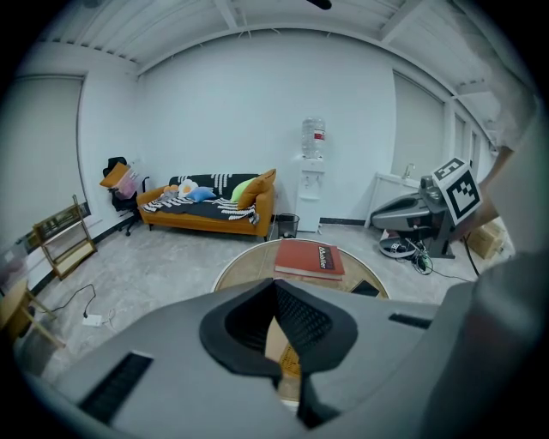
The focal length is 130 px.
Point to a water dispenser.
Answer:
(310, 184)

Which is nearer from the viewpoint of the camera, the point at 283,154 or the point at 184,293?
the point at 184,293

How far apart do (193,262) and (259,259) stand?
0.880 meters

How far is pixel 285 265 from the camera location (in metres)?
0.443

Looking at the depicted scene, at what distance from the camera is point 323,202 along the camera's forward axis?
1722 millimetres

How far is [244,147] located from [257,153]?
0.201 meters

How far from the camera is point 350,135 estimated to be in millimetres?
1343

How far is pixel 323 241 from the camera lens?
4.683 ft

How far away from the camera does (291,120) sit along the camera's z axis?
52.84 inches

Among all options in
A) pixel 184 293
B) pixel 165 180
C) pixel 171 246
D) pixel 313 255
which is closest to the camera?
pixel 313 255

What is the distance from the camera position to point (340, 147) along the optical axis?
1416mm

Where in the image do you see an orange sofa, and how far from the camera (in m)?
[206,223], 1.179 m

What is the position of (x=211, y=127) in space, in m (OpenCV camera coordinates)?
(-0.830, -1.198, 1.410)

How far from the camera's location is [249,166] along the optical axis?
1.613 meters

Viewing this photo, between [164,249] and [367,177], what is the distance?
267.0cm

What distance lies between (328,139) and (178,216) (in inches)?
76.36

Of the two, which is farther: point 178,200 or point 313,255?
point 178,200

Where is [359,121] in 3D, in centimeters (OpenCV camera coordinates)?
(109.7, -123.8, 125.0)

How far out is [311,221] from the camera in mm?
1538
